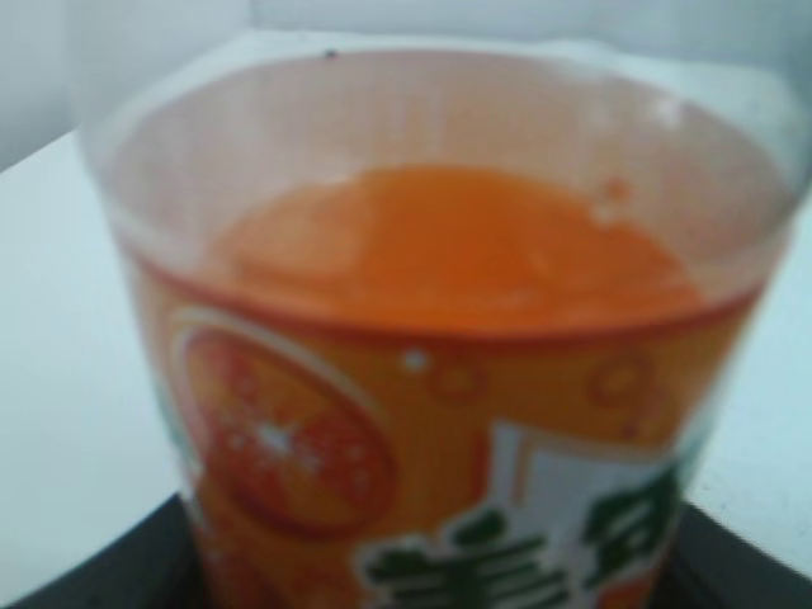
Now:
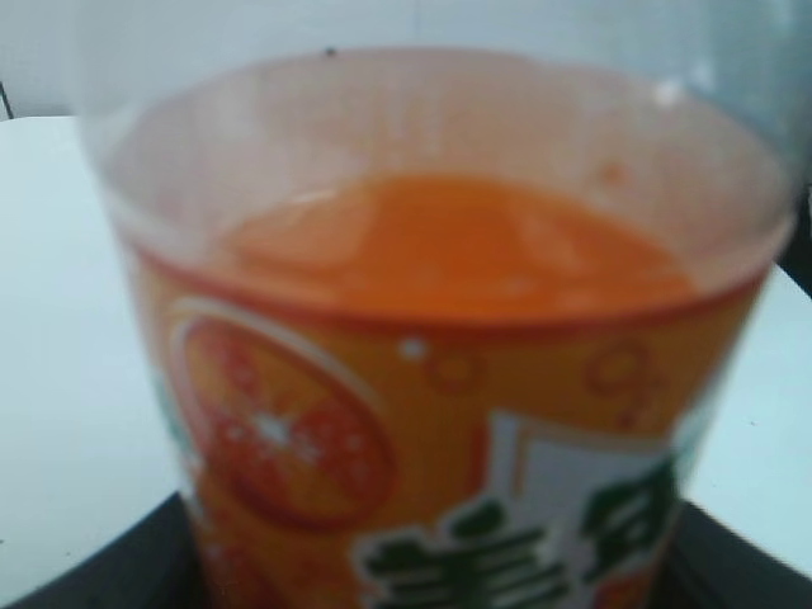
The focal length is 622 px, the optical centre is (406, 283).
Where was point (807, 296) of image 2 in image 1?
out of view
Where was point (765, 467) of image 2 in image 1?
out of view
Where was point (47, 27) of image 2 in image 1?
out of view
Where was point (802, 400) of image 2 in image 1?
out of view
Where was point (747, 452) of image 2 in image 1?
out of view
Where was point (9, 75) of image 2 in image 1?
out of view
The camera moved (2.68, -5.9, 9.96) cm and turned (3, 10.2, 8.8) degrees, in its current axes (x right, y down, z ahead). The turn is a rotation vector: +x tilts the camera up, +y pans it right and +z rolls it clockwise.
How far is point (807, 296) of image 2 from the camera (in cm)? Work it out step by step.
Same point in image 1: out of view, so can't triangulate
Depth by eye ≈ 29.4 cm
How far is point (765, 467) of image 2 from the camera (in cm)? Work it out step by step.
Same point in image 1: out of view, so can't triangulate
Depth by eye ≈ 21.1 cm
